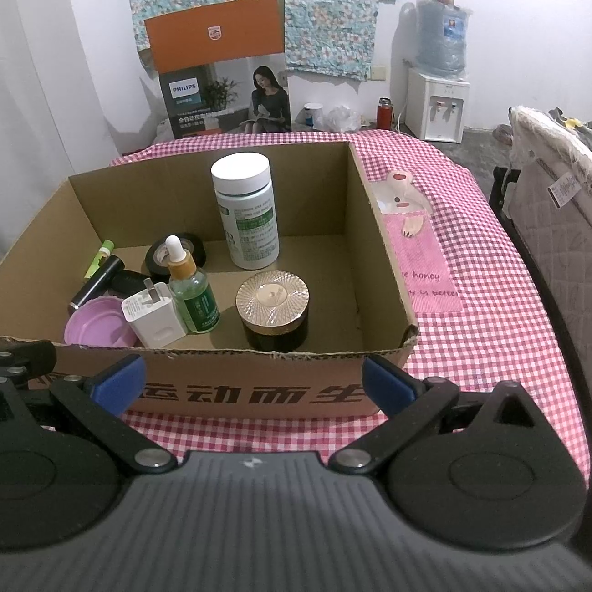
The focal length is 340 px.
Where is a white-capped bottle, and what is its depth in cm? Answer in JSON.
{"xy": [246, 214], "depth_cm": 30.5}
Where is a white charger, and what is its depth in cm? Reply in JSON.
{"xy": [155, 319], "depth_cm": 28.1}
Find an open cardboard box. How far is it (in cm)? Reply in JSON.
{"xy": [248, 396], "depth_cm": 20.6}
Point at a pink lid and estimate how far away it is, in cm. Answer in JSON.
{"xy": [98, 326], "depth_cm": 32.7}
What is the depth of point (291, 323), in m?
0.26
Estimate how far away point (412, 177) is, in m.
0.43
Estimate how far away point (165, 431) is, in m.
0.25
